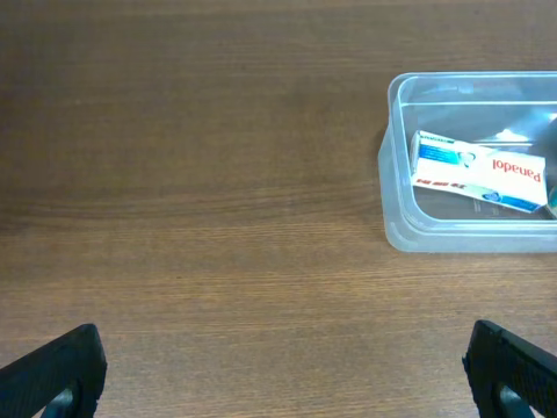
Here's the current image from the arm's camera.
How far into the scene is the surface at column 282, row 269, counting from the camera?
0.342 m.

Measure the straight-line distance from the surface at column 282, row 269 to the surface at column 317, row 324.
0.057 m.

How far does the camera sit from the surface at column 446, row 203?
0.361 m.

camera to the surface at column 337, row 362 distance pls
0.312 m.

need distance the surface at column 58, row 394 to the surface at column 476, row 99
0.351 m.

